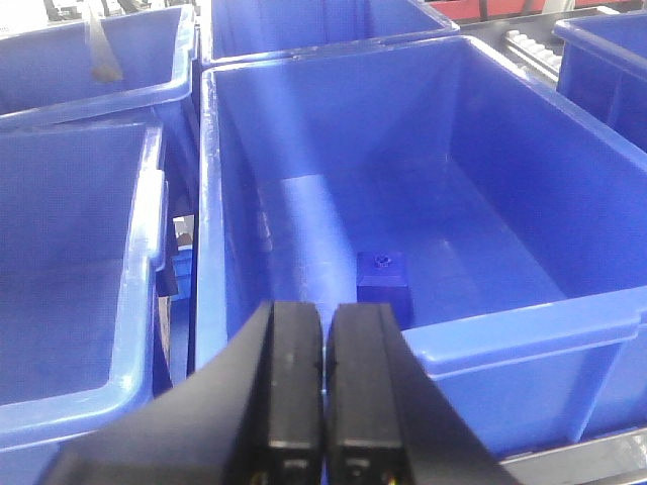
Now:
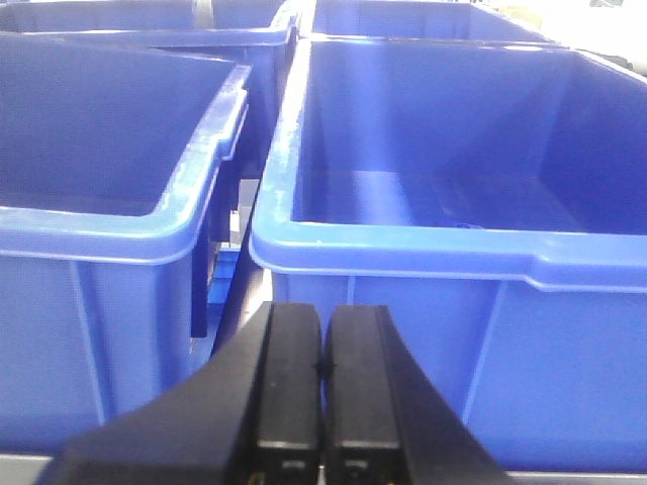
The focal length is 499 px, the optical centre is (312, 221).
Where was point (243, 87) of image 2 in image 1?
[158, 166]
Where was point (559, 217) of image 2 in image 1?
[471, 197]
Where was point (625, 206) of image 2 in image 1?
[521, 191]
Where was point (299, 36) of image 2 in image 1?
[202, 67]
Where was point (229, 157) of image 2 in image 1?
[162, 266]
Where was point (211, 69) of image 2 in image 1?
[122, 135]
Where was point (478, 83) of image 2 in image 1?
[381, 82]
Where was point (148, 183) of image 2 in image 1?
[86, 247]
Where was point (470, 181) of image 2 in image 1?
[390, 171]
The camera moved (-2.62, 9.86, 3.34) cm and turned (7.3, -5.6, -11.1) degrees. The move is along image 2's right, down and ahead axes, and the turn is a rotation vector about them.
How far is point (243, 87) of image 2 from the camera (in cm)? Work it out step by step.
In image 1: (158, 166)
Lens distortion: small
With the camera's turn undone = (158, 166) rotated by (-7.3, 5.6, 11.1) degrees = (218, 207)
Disparity in y = 207 - 87 = 120 px
Pixels from centre = 207 - 221 = -14 px
Depth = (focal length * move down - pixels from centre * move ahead) / disparity = (499 * 9.86 - (-14) * 3.34) / 120 = (4920.14 - (-46.76)) / 120 = 4966.9 / 120 = 41.4 cm
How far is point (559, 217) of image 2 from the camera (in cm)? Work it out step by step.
In image 1: (471, 197)
Lens distortion: small
With the camera's turn undone = (471, 197) rotated by (-7.3, 5.6, 11.1) degrees = (523, 298)
Disparity in y = 298 - 217 = 81 px
Pixels from centre = 298 - 221 = 77 px
Depth = (focal length * move down - pixels from centre * move ahead) / disparity = (499 * 9.86 - 77 * 3.34) / 81 = (4920.14 - 257.18) / 81 = 4662.96 / 81 = 57.6 cm
